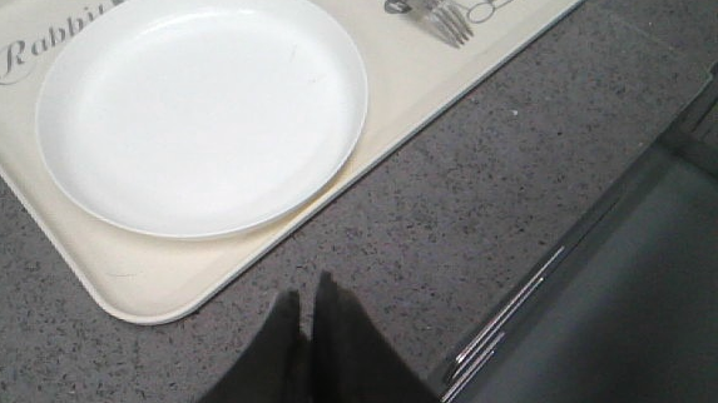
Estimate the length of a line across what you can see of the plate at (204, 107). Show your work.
Real span: about 18.3 cm
Edges: (37, 137), (366, 82)
Span in pixels = sqrt((366 - 37)^2 + (137 - 82)^2) = 334 px
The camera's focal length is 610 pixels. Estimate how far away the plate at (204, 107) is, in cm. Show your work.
Depth = focal length * real span / span in pixels = 610 * 18.3 / 334 = 33.4 cm
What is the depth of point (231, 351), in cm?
28.8
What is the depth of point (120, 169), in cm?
34.1
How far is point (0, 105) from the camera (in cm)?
37.3
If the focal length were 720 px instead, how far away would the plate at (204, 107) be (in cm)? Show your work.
Depth = focal length * real span / span in pixels = 720 * 18.3 / 334 = 39.4 cm
